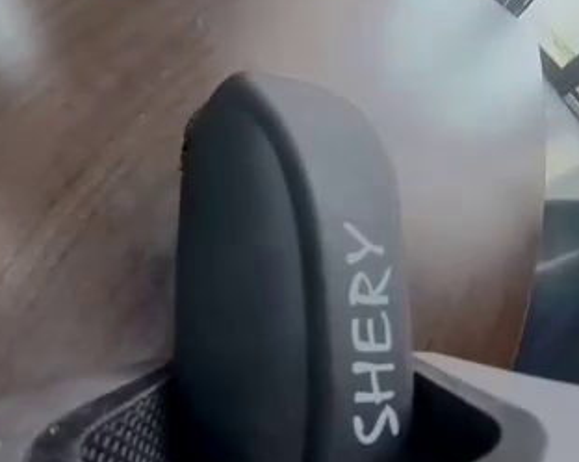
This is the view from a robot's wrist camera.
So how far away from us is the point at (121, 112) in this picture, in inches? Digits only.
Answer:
9.4
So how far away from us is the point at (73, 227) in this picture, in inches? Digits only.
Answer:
8.4
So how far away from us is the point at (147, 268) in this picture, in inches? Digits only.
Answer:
8.9
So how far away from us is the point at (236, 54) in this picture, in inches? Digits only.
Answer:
11.1
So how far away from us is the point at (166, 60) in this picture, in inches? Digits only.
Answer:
10.2
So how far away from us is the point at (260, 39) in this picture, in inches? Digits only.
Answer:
11.6
